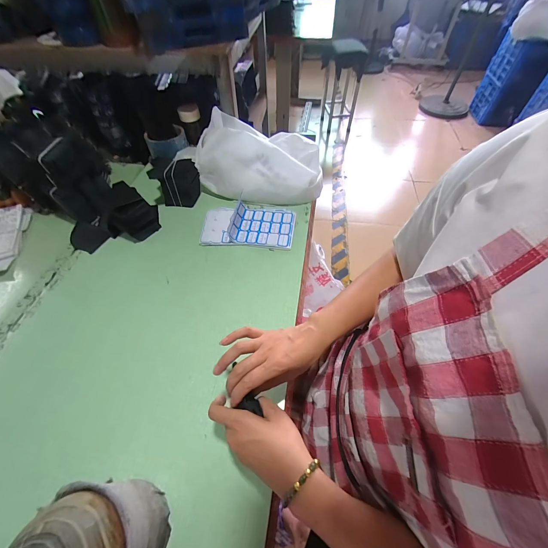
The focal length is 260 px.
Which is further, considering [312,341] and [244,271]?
[244,271]

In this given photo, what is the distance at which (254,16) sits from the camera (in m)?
0.755

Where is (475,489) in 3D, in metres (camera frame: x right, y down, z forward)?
(0.131, 0.141, 0.165)

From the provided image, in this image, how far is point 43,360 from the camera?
449 millimetres

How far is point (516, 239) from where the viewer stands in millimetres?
182

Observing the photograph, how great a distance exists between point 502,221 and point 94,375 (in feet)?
1.895

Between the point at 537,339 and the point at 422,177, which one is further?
the point at 422,177

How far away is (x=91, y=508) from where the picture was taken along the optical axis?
0.224 m

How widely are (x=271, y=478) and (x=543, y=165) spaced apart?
354 millimetres

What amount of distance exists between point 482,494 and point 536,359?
0.092m

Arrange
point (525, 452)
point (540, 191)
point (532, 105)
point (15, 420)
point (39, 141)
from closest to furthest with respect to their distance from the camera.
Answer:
point (525, 452)
point (540, 191)
point (15, 420)
point (39, 141)
point (532, 105)

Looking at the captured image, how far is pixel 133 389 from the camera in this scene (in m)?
0.419

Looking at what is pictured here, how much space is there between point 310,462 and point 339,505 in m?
0.042

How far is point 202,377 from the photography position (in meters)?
0.425

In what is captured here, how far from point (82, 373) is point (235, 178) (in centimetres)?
51.4

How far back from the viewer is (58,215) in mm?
663

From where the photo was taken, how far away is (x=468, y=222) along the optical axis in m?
0.212

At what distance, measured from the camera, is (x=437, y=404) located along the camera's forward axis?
8.00 inches

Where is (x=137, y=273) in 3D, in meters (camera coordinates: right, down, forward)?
(-0.294, 0.000, 0.553)

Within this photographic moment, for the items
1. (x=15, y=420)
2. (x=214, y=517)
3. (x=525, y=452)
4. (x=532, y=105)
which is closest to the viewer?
(x=525, y=452)

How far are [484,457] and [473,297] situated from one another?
0.346 ft

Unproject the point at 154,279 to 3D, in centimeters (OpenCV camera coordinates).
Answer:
(-25.6, 1.2, 54.5)

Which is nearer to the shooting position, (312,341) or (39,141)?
(312,341)
